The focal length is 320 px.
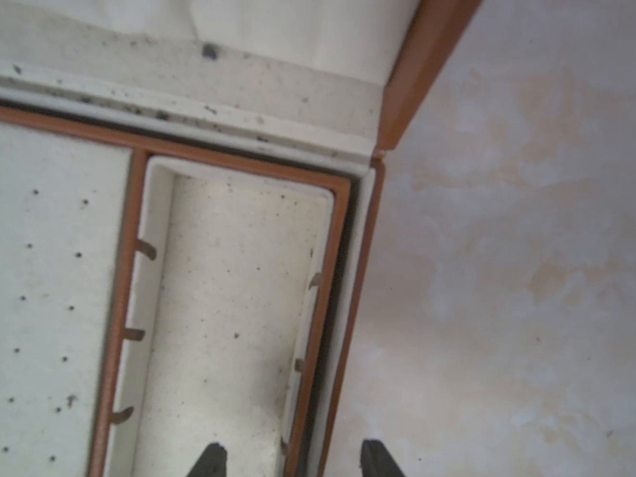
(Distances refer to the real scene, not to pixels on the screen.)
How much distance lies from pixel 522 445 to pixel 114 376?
0.620 ft

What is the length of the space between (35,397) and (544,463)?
0.225 m

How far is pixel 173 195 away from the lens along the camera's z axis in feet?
0.381

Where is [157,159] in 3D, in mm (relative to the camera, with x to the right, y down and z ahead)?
(-49, -22, 96)

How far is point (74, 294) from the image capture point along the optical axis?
0.096 meters

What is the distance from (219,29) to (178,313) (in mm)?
92

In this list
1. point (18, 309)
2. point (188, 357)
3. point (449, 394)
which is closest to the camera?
point (18, 309)

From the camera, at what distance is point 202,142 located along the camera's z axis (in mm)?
100

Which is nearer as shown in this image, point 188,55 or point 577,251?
point 188,55

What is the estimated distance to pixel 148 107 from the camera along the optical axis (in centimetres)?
9.8

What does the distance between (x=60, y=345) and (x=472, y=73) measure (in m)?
0.195

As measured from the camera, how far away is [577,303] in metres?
0.165

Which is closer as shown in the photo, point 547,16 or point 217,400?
point 217,400

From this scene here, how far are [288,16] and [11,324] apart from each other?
4.73 inches

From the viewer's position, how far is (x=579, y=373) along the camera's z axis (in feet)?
0.543

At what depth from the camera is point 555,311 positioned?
16.4 cm

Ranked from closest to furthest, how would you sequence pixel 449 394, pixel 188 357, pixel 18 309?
pixel 18 309
pixel 188 357
pixel 449 394

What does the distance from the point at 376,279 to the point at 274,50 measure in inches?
3.94

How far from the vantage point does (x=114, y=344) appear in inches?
3.85

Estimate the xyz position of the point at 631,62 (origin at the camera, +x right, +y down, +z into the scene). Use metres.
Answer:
(0.143, -0.074, 0.167)

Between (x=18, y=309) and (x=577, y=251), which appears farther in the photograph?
(x=577, y=251)

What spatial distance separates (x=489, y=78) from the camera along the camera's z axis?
6.34 inches

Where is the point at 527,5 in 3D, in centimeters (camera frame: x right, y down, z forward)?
(9.4, -9.8, 16.3)
